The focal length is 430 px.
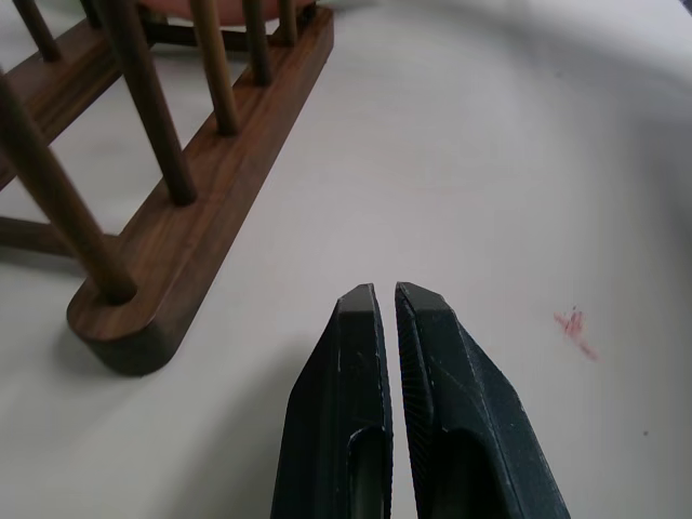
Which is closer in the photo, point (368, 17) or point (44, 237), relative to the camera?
point (44, 237)

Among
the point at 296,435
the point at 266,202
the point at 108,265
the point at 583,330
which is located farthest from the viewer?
the point at 266,202

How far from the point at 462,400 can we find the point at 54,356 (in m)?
0.116

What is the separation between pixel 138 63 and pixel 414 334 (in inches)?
3.56

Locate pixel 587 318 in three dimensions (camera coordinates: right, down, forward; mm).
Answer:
(75, 18, 132)

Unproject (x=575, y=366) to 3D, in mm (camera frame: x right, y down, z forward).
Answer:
(66, 30, 121)

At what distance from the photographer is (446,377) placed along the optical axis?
66mm

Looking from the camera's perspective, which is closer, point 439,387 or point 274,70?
point 439,387

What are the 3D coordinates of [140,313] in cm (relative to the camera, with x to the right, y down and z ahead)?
(-5.2, 1.3, 10.7)

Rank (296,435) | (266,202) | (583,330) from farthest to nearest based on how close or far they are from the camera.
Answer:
(266,202) > (583,330) > (296,435)

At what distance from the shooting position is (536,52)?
24.4cm

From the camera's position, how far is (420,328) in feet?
0.251

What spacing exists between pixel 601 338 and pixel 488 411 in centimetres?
8.6

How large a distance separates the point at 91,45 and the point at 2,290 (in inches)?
5.15

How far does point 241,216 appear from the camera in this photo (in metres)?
0.153

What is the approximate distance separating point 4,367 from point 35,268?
36mm

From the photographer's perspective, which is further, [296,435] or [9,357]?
[9,357]

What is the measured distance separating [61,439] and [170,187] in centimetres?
7.3

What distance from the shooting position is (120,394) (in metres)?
0.114

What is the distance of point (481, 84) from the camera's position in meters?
0.219

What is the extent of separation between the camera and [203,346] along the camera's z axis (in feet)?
0.404

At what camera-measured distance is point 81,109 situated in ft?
0.637

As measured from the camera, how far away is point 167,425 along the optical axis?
109 millimetres
